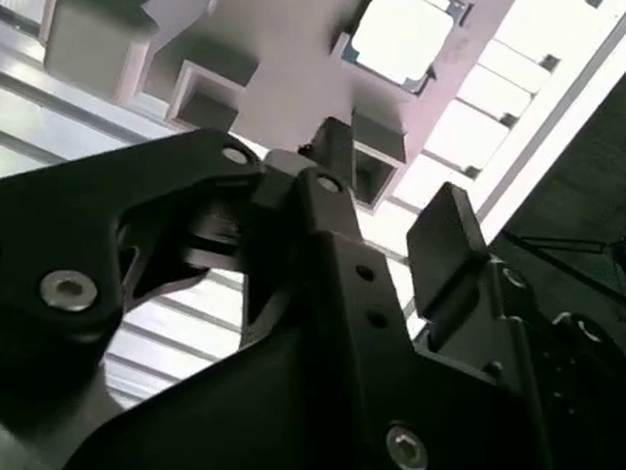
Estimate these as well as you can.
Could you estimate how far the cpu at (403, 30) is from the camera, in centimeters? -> The depth is 28 centimeters.
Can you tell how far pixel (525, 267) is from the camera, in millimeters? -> Depth: 1351 millimeters.
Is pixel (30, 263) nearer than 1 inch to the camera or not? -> nope
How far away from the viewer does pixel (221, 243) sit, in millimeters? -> About 116 millimeters from the camera.
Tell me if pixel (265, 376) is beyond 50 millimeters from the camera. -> yep
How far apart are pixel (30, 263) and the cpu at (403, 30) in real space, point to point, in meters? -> I get 0.25 meters.
